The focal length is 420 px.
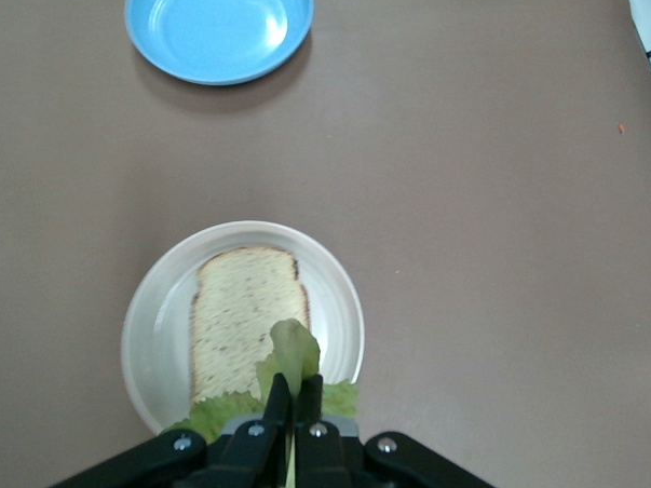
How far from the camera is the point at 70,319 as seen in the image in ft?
1.208

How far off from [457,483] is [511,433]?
0.998 ft

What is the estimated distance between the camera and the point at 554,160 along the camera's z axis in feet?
1.406

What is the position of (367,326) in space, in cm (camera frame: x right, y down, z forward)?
(3.8, 7.4, 37.3)

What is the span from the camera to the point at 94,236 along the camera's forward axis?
15.41 inches

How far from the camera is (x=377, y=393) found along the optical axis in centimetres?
35.6

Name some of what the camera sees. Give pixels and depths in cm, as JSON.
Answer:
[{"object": "slice", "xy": [243, 324], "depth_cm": 35.3}, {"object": "leaf", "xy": [288, 360], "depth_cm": 15.1}]

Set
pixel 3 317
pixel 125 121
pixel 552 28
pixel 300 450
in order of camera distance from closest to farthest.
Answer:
1. pixel 300 450
2. pixel 3 317
3. pixel 125 121
4. pixel 552 28

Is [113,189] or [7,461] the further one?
[113,189]

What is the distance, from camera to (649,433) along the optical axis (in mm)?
351

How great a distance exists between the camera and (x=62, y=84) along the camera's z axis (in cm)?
44.1

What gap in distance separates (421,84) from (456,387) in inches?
12.24

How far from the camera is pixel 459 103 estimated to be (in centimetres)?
44.6

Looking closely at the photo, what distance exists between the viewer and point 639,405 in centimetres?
35.8

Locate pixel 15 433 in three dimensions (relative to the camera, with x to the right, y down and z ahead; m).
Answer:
(-0.255, 0.156, 0.340)

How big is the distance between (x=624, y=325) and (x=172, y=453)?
1.370ft

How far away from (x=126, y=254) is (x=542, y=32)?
51.1 cm

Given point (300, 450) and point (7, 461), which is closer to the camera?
point (300, 450)
